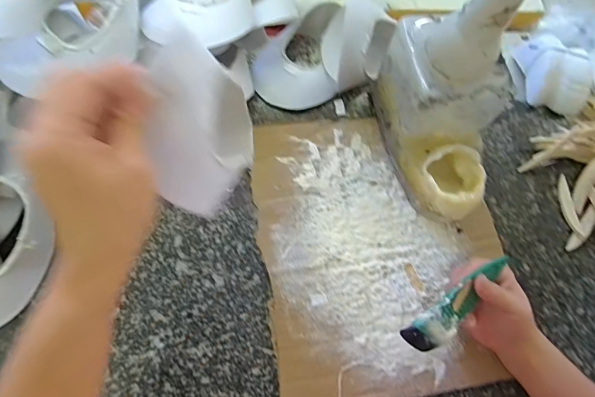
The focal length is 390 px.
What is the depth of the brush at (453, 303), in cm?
35.6
